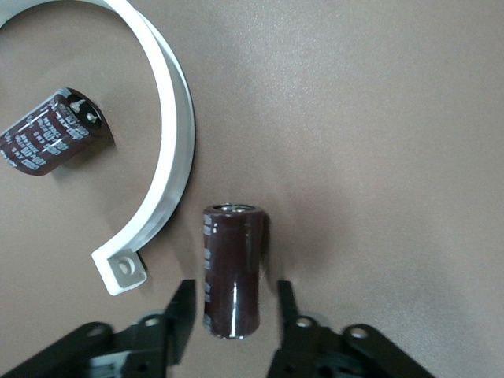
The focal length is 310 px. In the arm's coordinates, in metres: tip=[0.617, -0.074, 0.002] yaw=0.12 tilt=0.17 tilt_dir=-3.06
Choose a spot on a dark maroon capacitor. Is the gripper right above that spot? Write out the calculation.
Dark maroon capacitor: at (233, 226)
Spot straight below the gripper: (235, 307)
Error right in the picture ~ 0.005 m
Error up in the picture ~ 0.049 m
Picture right, in the arm's axes = (cos(yaw), sin(yaw)) = (cos(0.12), sin(0.12)) = (0.993, 0.120)
Picture up, in the arm's axes = (-sin(yaw), cos(yaw)) = (-0.120, 0.993)
Move = error right * picture right + error up * picture up = 0.005 * (0.993, 0.120) + 0.049 * (-0.120, 0.993) = (-0.001, 0.049) m
New position = tip + move = (0.617, -0.074) + (-0.001, 0.049) = (0.616, -0.025) m
Distance to move = sqrt((-0.001)**2 + 0.049**2) = 0.049 m
Lined up (within 0.02 m)? 0.049 >= 0.02, so no
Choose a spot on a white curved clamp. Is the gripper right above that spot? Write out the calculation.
White curved clamp: at (116, 259)
Spot straight below the gripper: (235, 307)
Error right in the picture ~ -0.063 m
Error up in the picture ~ 0.028 m
Picture right, in the arm's axes = (cos(yaw), sin(yaw)) = (cos(0.12), sin(0.12)) = (0.993, 0.120)
Picture up, in the arm's axes = (-sin(yaw), cos(yaw)) = (-0.120, 0.993)
Move = error right * picture right + error up * picture up = -0.063 * (0.993, 0.120) + 0.028 * (-0.120, 0.993) = (-0.066, 0.020) m
New position = tip + move = (0.617, -0.074) + (-0.066, 0.020) = (0.551, -0.054) m
Distance to move = sqrt((-0.066)**2 + 0.020**2) = 0.069 m
Lined up (within 0.02 m)? 0.069 >= 0.02, so no
